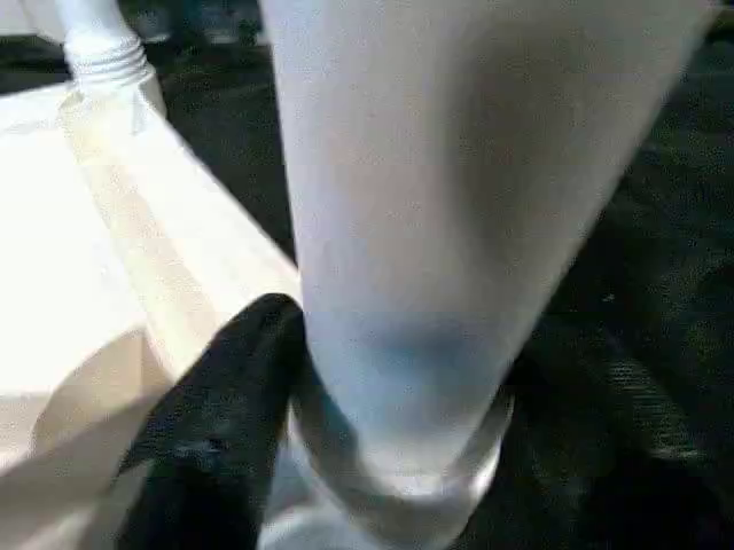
- farther object (the leg near (458, 206) | the point at (599, 354)): the point at (599, 354)
- deeper of the point at (52, 170) and the point at (577, 512): the point at (52, 170)
- depth to the point at (107, 81): 12.5 inches
- measured depth of the point at (135, 372): 6.4 inches
- the leg near (458, 206) to the point at (577, 512) dist: 1.9 inches
- range to the point at (159, 178): 10.3 inches
- distance from camera to the point at (68, 149): 11.4 inches
